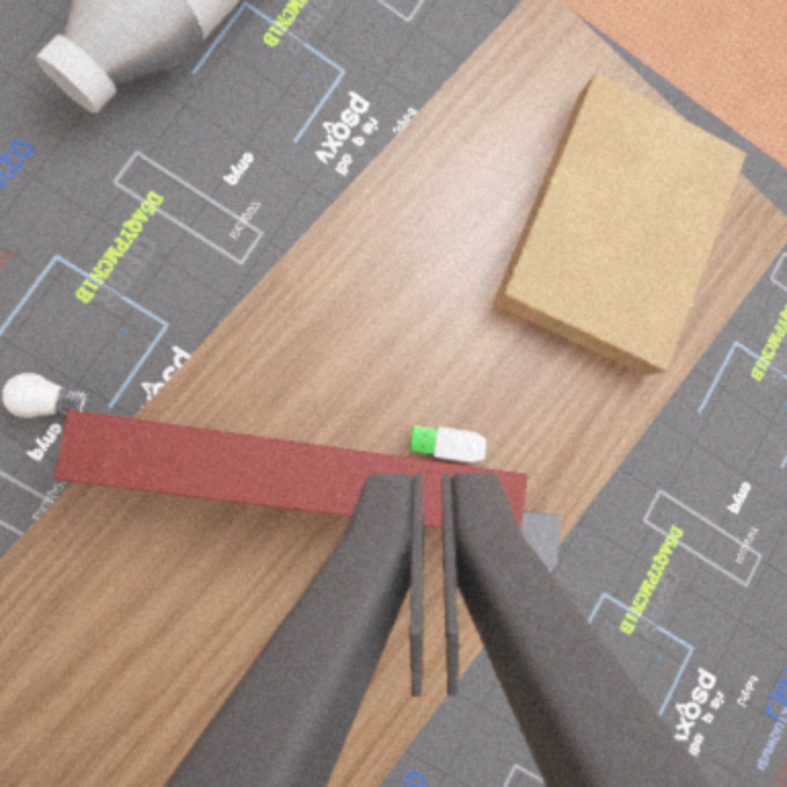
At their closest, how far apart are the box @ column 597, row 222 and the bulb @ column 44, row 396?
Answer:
19.8cm
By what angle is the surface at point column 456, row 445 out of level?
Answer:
0 deg
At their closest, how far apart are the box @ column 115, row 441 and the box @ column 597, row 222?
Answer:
8.0cm
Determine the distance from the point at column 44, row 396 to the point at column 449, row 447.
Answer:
18.5cm
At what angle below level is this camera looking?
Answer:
81 deg
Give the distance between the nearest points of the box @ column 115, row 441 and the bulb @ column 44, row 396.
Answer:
0.7cm
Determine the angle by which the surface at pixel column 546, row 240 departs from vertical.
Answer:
90 deg
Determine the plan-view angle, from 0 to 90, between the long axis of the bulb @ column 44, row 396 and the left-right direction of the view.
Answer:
9 deg
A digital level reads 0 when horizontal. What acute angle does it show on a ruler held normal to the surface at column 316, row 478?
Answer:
90 deg
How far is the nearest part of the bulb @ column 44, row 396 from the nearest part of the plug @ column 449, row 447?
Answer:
15.0cm
